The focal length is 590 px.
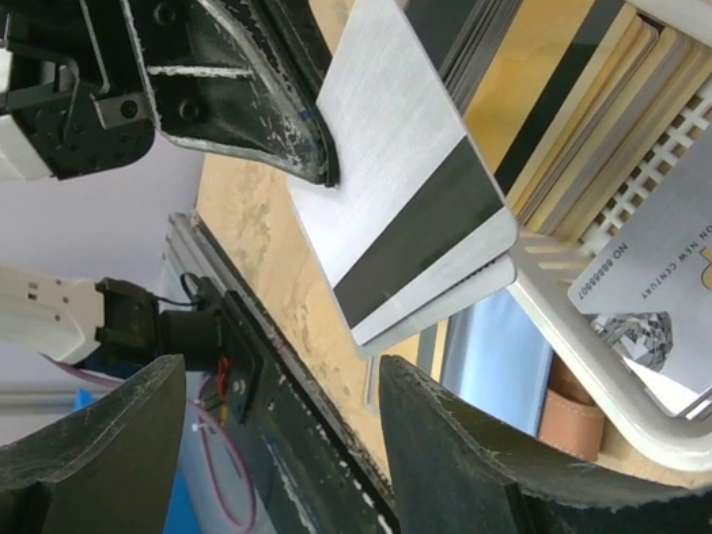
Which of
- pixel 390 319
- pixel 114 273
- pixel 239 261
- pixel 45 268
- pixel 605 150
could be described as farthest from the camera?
pixel 114 273

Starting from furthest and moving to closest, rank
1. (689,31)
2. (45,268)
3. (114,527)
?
(45,268) > (689,31) > (114,527)

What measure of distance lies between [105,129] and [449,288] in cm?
23.8

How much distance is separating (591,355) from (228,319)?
434 millimetres

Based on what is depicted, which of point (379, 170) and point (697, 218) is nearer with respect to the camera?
point (379, 170)

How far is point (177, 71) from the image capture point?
16.8cm

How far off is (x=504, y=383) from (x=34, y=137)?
26.1 cm

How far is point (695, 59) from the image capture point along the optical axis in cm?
21.1

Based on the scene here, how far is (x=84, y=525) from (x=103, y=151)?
10.64 inches

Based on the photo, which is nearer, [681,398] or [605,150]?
[681,398]

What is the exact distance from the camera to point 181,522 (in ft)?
2.10

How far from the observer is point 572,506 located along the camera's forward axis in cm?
4.9

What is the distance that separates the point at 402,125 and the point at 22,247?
0.78 meters

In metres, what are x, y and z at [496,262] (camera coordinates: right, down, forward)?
(0.024, -0.001, 0.104)

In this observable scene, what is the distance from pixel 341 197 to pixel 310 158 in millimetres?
12

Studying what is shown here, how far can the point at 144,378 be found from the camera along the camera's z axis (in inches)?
4.47

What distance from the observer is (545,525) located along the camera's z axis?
54mm

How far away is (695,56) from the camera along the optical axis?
0.690 feet

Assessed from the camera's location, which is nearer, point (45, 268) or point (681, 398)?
point (681, 398)

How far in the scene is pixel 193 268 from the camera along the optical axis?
72.0 centimetres

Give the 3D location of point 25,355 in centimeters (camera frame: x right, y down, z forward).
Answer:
(-46.9, 12.5, 78.5)

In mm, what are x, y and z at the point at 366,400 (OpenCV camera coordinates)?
(5, 86, 384)

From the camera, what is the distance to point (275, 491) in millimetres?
479
